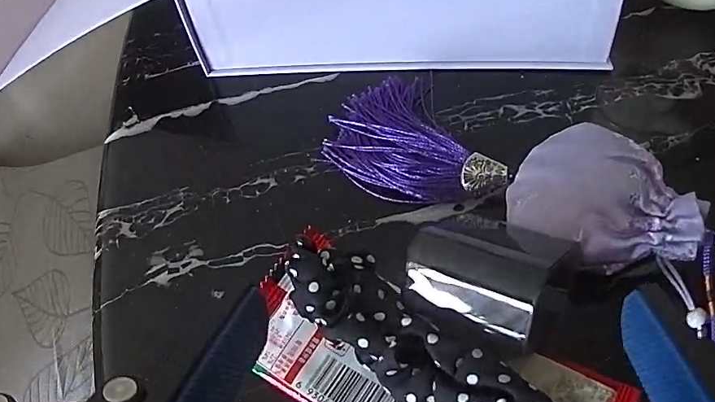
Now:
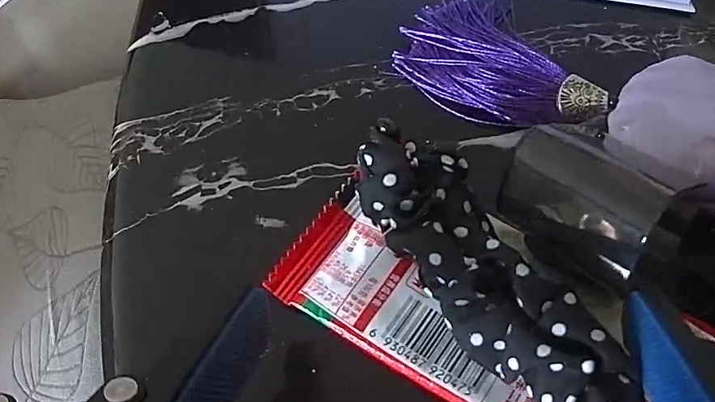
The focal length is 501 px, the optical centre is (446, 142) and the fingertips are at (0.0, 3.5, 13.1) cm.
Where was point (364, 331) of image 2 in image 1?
[292, 383]
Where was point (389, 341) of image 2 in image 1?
[311, 391]
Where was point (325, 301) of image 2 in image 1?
[262, 359]
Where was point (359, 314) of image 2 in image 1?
[288, 370]
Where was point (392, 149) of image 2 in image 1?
[311, 260]
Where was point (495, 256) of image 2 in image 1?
[410, 331]
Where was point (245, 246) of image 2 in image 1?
[204, 314]
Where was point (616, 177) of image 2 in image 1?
[494, 260]
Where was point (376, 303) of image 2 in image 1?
[301, 361]
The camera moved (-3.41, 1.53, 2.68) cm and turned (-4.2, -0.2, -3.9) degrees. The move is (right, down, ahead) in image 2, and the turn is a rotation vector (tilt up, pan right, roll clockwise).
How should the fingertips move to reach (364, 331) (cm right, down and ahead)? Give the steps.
Same point in image 1: (292, 383)
Lens distortion: too large to triangulate
Estimated depth ≈ 12.7 cm
Right of the camera ≈ -2.2 cm
Down from the camera ≈ 5.1 cm
Offset = (right, down, depth) - fingertips = (-2.2, 5.1, 12.7) - (0.0, 3.5, 13.1) = (-2.2, 1.6, -0.4) cm
If I closed now, would that point be between the fingertips? maybe
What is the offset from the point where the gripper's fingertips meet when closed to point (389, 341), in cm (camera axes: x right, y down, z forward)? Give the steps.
Same point in image 1: (311, 391)
Lens distortion: too large to triangulate
Estimated depth ≈ 12.5 cm
Right of the camera ≈ -1.5 cm
Down from the camera ≈ 5.3 cm
Offset = (right, down, depth) - fingertips = (-1.5, 5.3, 12.5) - (0.0, 3.5, 13.1) = (-1.5, 1.8, -0.6) cm
If I closed now, would that point be between the fingertips? maybe
